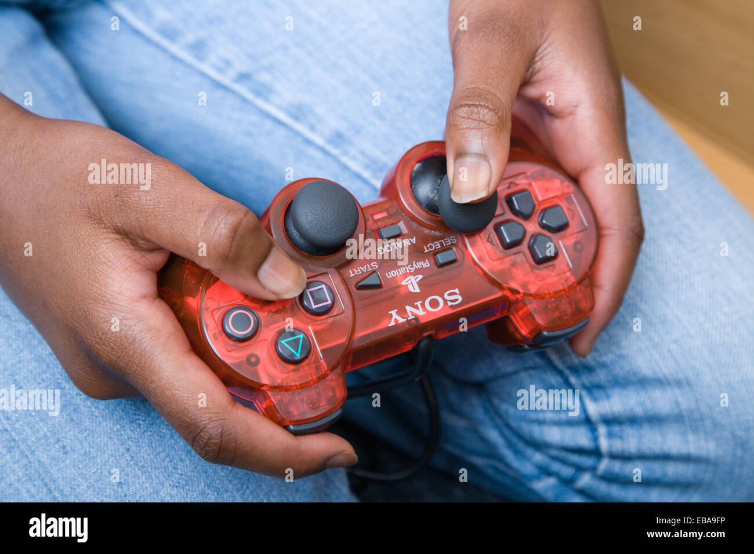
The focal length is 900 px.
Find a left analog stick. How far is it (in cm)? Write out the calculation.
Position in the image: (321, 218)
Endpoints: (296, 247), (346, 190)
Apparent span = sqrt((346 - 296)^2 + (247 - 190)^2) = 76 px
Actual span: about 2.4 cm
Depth = focal length * actual span / apparent span = 900 * 2.4 / 76 = 28.4 cm
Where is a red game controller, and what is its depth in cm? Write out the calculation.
Position in the image: (388, 288)
Endpoints: (192, 343), (593, 216)
Apparent span = sqrt((593 - 192)^2 + (343 - 216)^2) = 421 px
Actual span: about 13.8 cm
Depth = focal length * actual span / apparent span = 900 * 13.8 / 421 = 29.5 cm
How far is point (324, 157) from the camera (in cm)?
34.0
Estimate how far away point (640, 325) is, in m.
0.344
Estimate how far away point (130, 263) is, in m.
0.280
